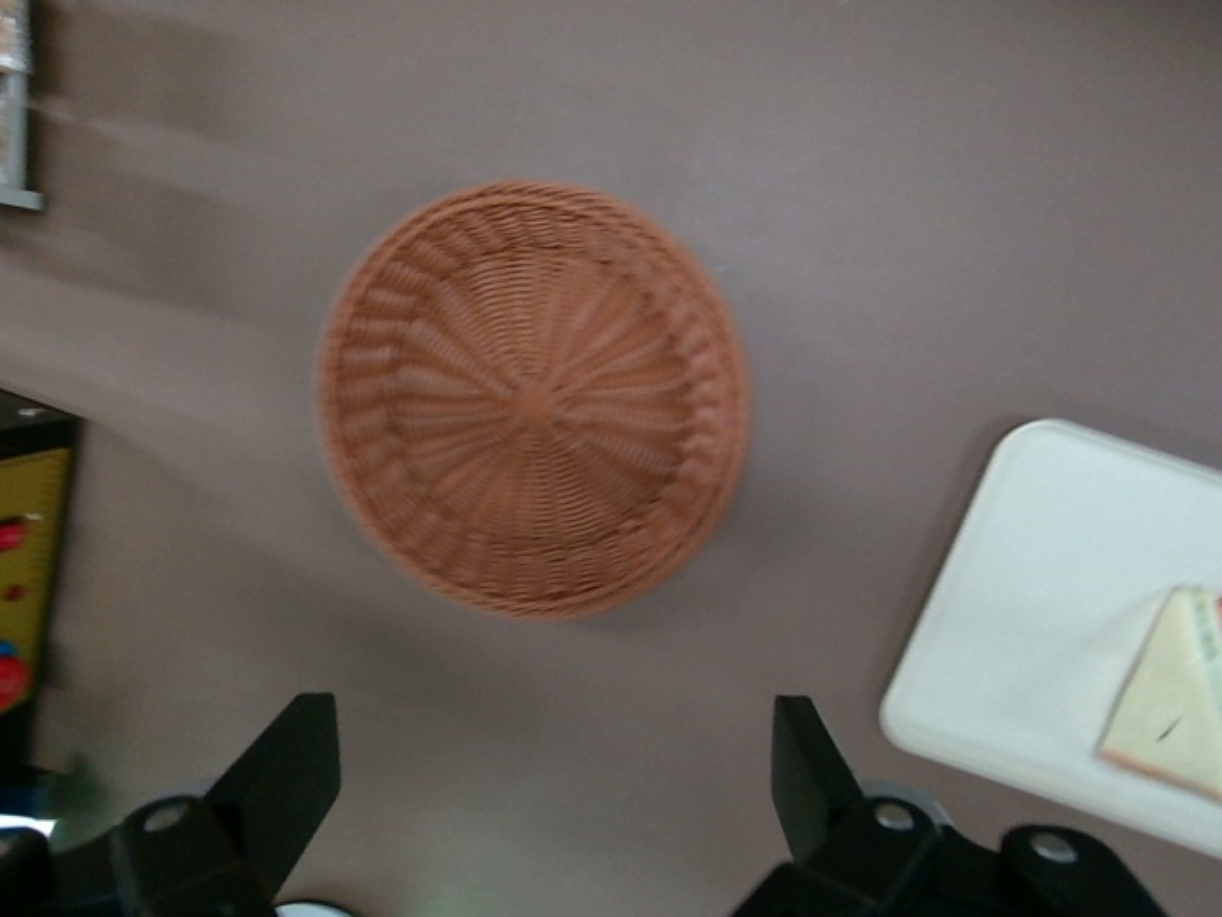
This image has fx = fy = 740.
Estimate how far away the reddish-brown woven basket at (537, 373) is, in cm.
49.3
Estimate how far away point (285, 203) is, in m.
0.538
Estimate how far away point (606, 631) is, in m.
0.577
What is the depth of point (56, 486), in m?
0.577
